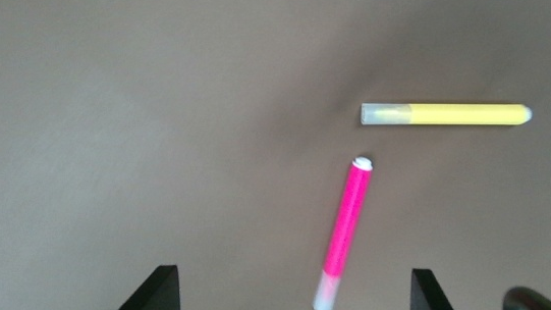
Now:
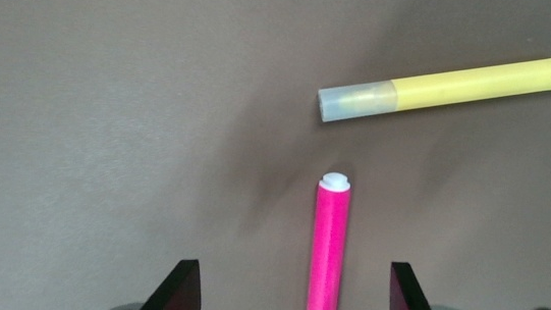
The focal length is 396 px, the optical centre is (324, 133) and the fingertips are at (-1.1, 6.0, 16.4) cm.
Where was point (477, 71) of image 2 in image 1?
[464, 106]
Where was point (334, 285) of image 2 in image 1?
[352, 232]
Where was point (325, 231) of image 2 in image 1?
[352, 194]
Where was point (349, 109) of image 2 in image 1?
[380, 119]
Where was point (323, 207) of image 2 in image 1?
[353, 178]
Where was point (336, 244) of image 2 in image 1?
[358, 204]
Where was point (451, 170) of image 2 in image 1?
[438, 168]
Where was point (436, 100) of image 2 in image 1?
[435, 120]
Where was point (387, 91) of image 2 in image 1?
[406, 110]
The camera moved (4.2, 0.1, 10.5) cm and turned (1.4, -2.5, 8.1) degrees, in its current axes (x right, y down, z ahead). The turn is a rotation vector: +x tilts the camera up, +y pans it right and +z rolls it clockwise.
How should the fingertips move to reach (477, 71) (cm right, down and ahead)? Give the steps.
In image 1: (464, 106)
Lens distortion: small
With the camera's turn undone = (464, 106) rotated by (-1.4, 2.5, -8.1) degrees = (479, 94)
Shift in y = 94 - 71 = 23 px
Pixels from centre = 94 - 133 = -39 px
Depth = (focal length * move down - pixels from centre * move ahead) / shift = (396 * 0.1 - (-39) * 10.5) / 23 = (39.6 - (-409.5)) / 23 = 449.1 / 23 = 19.5 cm
Right of the camera = (x - centre x) * depth / focal length = (477 - 324) * 19.5 / 396 = 7.5 cm
Down from the camera = (y - centre y) * depth / focal length = (71 - 133) * 19.5 / 396 = -3.1 cm
Offset = (right, down, depth) - fingertips = (7.5, -3.1, 19.5) - (-1.1, 6.0, 16.4) = (8.6, -9.1, 3.1) cm
Between the fingers? no
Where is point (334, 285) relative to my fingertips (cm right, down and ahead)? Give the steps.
In image 1: (352, 232)
Lens distortion: small
With the camera's turn undone = (352, 232) rotated by (-1.4, 2.5, -8.1) degrees = (384, 237)
Shift in x = 384 - 334 = 50 px
Pixels from centre = 384 - 324 = 60 px
Depth = (focal length * move right - pixels from centre * move ahead) / shift = (396 * 4.2 - 60 * 10.5) / 50 = (1663.2 - 630) / 50 = 1033.2 / 50 = 20.7 cm
Right of the camera = (x - centre x) * depth / focal length = (334 - 324) * 20.7 / 396 = 0.5 cm
Down from the camera = (y - centre y) * depth / focal length = (285 - 133) * 20.7 / 396 = 7.9 cm
Offset = (right, down, depth) - fingertips = (0.5, 7.9, 20.7) - (-1.1, 6.0, 16.4) = (1.6, 1.9, 4.3) cm
Between the fingers? no
